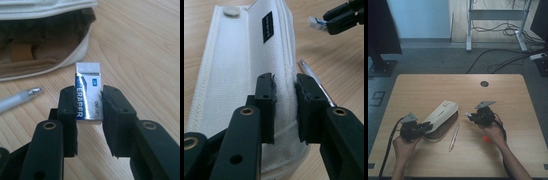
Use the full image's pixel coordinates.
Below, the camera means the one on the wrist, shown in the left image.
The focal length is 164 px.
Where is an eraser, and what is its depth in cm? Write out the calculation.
Location: (88, 91)
Opposite edges: (87, 63), (90, 122)
Size in pixels = √((90 − 87)² + (122 − 63)²) = 59 px
Real size ≈ 3.5 cm
Distance = focal length × real size ÷ size in pixels = 164 × 3.5 ÷ 59 = 9.7 cm
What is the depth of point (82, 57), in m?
0.18
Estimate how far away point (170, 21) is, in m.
0.20
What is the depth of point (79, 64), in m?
0.10
